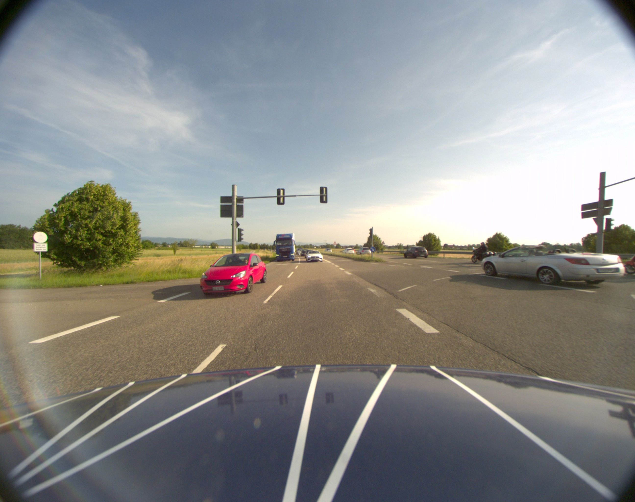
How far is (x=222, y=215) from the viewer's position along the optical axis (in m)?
19.0

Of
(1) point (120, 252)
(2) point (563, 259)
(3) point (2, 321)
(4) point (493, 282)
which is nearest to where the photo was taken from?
(3) point (2, 321)

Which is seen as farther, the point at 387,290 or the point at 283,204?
the point at 283,204

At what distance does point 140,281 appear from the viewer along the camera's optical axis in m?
12.3

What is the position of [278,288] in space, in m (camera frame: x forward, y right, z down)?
(9.90, -1.81, 1.53)

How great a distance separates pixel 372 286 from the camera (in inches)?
369

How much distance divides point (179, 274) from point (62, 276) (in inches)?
282

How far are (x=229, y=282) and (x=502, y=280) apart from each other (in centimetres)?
1130

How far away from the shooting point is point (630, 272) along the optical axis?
594 centimetres

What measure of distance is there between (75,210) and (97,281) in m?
6.32

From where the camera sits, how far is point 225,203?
1895 centimetres

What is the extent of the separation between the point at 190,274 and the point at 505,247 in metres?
48.0

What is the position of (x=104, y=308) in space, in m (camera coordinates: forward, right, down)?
(7.15, -6.88, 1.77)

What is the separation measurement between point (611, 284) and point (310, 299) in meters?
8.53

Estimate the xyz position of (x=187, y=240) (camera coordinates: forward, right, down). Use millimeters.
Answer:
(48496, -28517, -2737)

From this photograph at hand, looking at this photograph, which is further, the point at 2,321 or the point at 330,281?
the point at 330,281

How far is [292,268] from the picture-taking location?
19.3 meters

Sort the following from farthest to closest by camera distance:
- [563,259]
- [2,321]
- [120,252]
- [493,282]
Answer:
1. [120,252]
2. [493,282]
3. [563,259]
4. [2,321]

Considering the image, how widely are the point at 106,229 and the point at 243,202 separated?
9246 mm

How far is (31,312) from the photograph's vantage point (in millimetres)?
6946

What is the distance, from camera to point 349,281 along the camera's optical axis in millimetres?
10944

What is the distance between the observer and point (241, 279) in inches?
305
